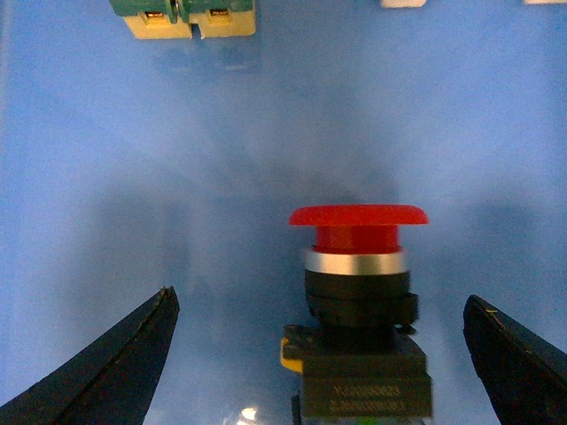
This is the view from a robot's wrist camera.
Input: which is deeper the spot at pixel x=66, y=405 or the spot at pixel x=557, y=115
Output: The spot at pixel x=557, y=115
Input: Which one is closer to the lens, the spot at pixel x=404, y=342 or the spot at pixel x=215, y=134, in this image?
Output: The spot at pixel x=404, y=342
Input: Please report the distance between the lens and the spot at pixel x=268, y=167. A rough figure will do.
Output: Approximately 13 centimeters
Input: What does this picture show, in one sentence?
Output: A wrist-camera view of a red-topped push button on a blue surface, with two dark gripper fingers at the lower corners.
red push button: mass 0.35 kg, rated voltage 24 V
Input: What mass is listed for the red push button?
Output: 0.35 kg
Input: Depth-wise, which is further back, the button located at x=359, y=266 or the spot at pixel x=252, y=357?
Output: The spot at pixel x=252, y=357
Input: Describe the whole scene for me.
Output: A red mushroom-head push button with a metal collar and a black body lies on a smooth blue surface. Two dark gripper fingers come in from the lower left and lower right, on either side of it. Parts of other items, including a green and yellow one, are cut off along the top edge.
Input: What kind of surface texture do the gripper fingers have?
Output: They have fine parallel ridges.
